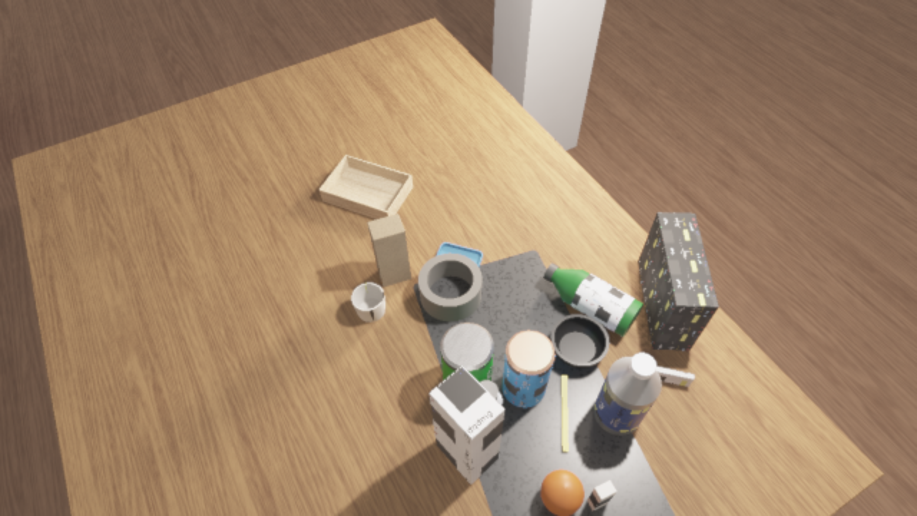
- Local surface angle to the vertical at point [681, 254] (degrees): 90
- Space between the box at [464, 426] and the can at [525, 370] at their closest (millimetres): 70
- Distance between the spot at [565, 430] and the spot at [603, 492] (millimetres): 118
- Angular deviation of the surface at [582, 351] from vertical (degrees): 90
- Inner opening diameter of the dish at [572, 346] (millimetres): 79
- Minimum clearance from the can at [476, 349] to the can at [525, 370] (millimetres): 17
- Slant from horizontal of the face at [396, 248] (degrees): 90
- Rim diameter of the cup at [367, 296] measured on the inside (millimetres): 48
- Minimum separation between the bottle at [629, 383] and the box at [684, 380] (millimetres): 44
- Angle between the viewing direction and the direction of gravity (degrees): 36
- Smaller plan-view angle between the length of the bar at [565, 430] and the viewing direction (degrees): 6
